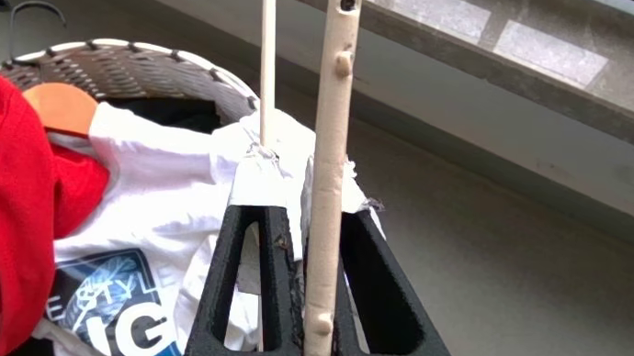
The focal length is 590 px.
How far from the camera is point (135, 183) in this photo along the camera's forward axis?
1.517 feet

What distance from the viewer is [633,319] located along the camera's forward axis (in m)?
0.74

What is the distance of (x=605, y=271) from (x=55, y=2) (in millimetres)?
868

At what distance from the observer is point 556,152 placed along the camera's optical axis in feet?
2.18

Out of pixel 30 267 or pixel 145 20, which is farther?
pixel 145 20

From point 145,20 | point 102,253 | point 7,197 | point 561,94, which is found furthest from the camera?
point 145,20

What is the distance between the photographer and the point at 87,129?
45.7cm

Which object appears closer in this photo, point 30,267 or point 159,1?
point 30,267

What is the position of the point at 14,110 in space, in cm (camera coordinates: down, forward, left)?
(-4.9, 40.5, 21.7)

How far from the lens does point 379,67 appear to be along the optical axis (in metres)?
0.68

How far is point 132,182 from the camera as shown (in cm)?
46.3

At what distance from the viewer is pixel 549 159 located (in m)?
0.68

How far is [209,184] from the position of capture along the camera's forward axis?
439 mm

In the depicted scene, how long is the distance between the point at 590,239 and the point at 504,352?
175 mm

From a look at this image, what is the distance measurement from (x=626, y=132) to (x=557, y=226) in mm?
249

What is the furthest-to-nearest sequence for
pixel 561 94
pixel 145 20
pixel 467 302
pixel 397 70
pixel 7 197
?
pixel 145 20 → pixel 467 302 → pixel 397 70 → pixel 561 94 → pixel 7 197

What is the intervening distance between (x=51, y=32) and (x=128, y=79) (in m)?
0.46

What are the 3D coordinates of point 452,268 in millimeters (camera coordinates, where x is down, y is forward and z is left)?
(114, 769, -166)

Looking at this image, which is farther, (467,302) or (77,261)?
(467,302)

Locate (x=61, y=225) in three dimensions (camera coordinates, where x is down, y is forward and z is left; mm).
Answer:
(36, 431, 193)

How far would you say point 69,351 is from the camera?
422 mm

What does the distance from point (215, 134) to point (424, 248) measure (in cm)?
41.2

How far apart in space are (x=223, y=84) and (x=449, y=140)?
0.37m
